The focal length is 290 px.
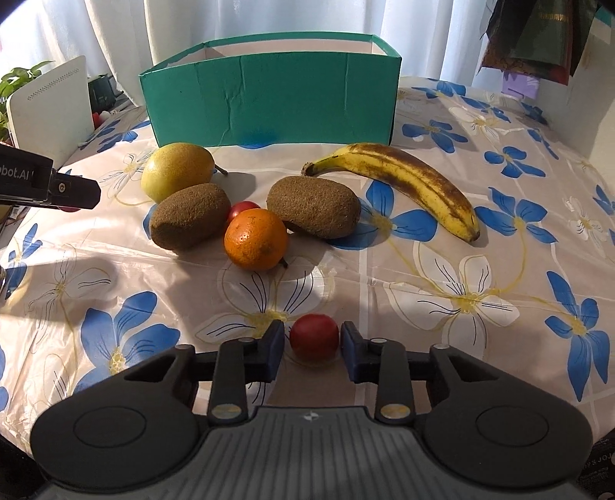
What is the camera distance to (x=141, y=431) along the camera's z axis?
0.043 m

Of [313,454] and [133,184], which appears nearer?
[313,454]

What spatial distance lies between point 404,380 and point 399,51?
65.1cm

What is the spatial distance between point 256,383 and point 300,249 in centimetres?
10.0

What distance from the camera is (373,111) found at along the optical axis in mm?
266

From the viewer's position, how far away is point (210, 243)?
21.5 cm

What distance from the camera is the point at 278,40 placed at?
0.358m

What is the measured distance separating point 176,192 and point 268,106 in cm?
13.8

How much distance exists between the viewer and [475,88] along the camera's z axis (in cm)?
45.3

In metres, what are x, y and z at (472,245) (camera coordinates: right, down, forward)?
(0.135, -0.012, 0.212)

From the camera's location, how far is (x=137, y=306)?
180mm

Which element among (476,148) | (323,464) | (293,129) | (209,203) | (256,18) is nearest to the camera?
(323,464)

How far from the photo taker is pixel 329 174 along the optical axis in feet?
0.888

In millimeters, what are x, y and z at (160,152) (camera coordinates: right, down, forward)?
(-129, -92, 209)

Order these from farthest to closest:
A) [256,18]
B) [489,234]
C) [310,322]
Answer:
[256,18]
[489,234]
[310,322]

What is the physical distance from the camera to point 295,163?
0.912 ft

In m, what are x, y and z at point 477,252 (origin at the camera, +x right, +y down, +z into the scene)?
(0.137, -0.006, 0.208)

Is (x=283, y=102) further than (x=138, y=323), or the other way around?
(x=283, y=102)

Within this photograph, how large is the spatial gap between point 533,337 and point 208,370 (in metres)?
0.211

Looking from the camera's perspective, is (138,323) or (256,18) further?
(256,18)

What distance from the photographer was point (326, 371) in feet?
0.503

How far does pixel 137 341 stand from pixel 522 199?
1.270 feet

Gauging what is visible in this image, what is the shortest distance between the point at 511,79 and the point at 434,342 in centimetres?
49.8
